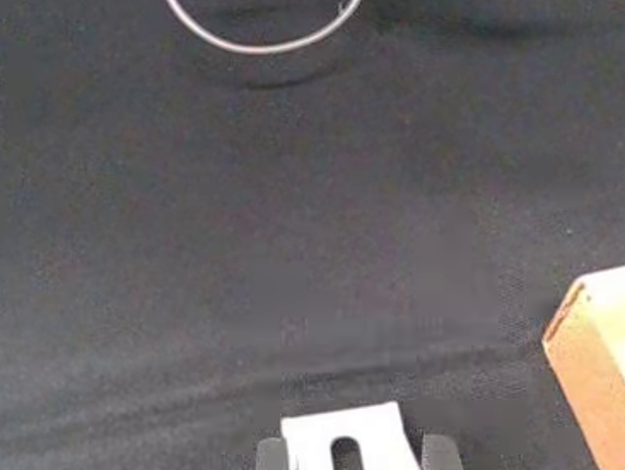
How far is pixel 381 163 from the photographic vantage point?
0.874 feet

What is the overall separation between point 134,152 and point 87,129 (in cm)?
2.5

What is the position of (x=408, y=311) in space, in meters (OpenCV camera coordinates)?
(0.033, 0.026, 0.229)

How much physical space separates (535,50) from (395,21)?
0.065 metres

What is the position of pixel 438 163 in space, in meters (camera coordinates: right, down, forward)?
(0.050, -0.028, 0.267)

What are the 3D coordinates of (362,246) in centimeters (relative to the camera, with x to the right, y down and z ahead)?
(1.8, 0.4, 24.4)

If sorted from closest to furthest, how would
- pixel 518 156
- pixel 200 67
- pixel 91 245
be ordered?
1. pixel 91 245
2. pixel 518 156
3. pixel 200 67

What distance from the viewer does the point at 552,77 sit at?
296 millimetres

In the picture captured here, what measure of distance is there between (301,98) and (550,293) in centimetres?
12.8

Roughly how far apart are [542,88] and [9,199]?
0.224 m

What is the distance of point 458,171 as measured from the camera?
0.264 meters

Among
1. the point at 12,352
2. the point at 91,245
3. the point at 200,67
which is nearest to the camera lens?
the point at 12,352

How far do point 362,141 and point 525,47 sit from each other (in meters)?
0.097

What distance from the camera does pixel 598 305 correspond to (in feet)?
0.640

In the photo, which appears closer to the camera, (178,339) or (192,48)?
(178,339)

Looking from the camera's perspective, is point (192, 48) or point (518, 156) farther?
point (192, 48)

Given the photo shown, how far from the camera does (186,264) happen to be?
239mm

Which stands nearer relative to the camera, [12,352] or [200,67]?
[12,352]

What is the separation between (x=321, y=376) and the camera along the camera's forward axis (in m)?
0.215

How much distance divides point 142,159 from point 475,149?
133 mm

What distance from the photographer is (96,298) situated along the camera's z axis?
231 millimetres

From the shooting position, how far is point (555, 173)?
0.870ft

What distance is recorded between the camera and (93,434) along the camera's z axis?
0.667 ft
